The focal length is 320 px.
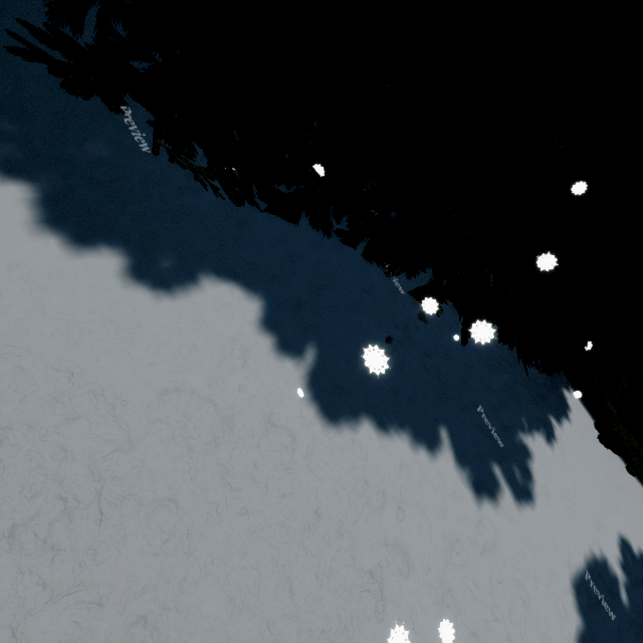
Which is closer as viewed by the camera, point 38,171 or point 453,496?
point 38,171

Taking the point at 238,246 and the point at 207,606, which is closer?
the point at 207,606

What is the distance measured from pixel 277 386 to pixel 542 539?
13.4 feet

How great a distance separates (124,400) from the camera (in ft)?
7.55

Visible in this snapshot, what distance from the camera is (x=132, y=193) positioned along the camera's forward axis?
3.03 metres

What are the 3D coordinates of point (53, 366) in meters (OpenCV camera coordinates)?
(-1.81, 0.30, 2.17)

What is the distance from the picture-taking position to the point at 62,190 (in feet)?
8.85

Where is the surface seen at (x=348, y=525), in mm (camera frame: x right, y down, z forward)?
(232, 1779, 2797)

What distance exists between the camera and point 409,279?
4773 mm

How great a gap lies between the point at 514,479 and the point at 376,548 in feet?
8.55

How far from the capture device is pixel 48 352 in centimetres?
218

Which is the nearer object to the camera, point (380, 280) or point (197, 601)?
point (197, 601)

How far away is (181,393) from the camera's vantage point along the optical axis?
2523mm

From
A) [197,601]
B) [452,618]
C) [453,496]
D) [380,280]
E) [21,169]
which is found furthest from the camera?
[380,280]

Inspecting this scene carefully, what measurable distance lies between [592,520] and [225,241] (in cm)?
672

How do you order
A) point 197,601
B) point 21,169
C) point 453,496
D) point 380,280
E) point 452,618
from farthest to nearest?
point 380,280 → point 453,496 → point 452,618 → point 21,169 → point 197,601

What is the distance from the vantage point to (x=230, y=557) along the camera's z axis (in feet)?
7.38

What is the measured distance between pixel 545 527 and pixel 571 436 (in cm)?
225

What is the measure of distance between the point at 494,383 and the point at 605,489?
301cm

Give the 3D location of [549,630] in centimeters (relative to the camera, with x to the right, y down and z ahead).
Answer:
(252, 342, 356)

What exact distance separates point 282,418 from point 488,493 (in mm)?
2909

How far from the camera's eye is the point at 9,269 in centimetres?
226

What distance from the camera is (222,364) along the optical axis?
9.21ft
